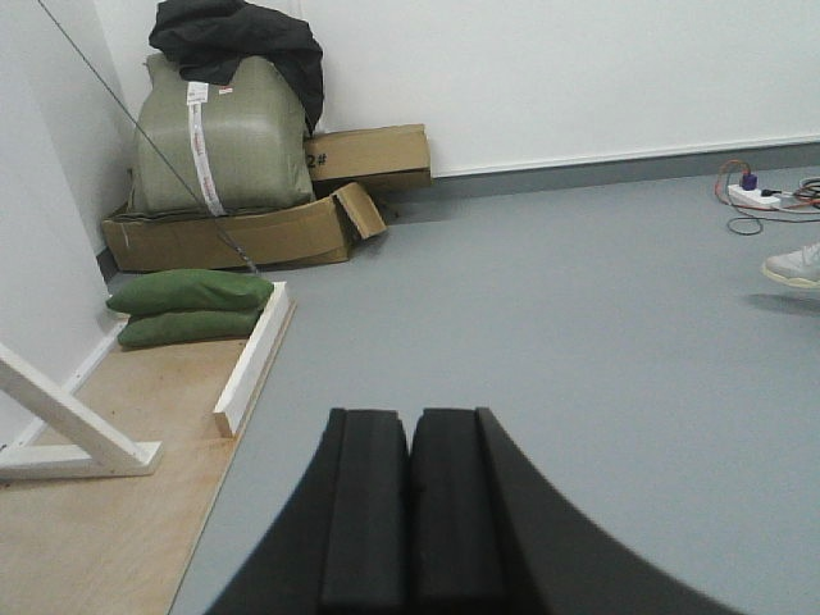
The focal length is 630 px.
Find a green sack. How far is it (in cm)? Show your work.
Position in the image: (177, 288)
Endpoints: (115, 294), (272, 287)
Apparent span = sqrt((272 - 115)^2 + (294 - 287)^2) = 157 px
True span ≈ 45.6 cm
Depth = focal length * true span / apparent span = 630 * 45.6 / 157 = 183.0 cm
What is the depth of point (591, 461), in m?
1.328
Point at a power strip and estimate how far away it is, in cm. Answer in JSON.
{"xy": [741, 197], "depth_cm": 239.2}
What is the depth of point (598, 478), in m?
1.288
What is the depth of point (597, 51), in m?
2.461
